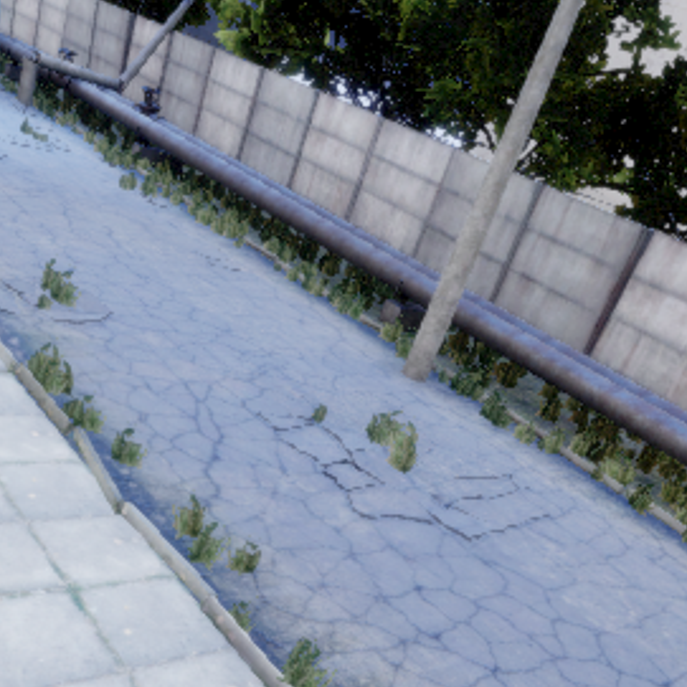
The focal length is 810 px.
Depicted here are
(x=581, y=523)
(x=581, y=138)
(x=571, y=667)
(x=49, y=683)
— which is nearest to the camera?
(x=49, y=683)

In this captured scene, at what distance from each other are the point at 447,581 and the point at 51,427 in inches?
183

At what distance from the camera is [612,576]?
33.7 feet

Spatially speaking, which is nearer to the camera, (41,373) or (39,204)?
(41,373)

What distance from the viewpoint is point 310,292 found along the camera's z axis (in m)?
19.0

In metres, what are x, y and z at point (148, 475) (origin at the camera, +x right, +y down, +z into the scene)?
(-2.09, 1.43, 8.50)

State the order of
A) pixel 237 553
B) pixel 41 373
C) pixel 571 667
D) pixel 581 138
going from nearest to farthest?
1. pixel 237 553
2. pixel 571 667
3. pixel 41 373
4. pixel 581 138

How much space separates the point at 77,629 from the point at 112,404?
4350 millimetres

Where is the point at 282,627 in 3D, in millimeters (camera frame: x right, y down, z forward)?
(-536, 2495, 6759)

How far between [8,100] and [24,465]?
82.0ft

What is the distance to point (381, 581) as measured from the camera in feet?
26.6

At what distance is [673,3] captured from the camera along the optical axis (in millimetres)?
86394

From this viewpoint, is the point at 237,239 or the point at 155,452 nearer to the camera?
the point at 155,452

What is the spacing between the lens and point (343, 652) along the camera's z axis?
671cm

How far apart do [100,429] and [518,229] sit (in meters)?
13.4

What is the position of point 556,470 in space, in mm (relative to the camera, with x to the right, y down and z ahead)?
(3528, 2173, 13506)

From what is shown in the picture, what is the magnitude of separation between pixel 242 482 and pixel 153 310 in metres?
5.55

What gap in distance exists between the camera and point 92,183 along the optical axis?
21.7m

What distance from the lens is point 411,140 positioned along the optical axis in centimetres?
2286

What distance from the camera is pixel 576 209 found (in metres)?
18.9

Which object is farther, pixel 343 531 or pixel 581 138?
pixel 581 138

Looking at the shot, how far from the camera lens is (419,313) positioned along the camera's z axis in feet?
61.8

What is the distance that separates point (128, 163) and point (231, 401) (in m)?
16.2
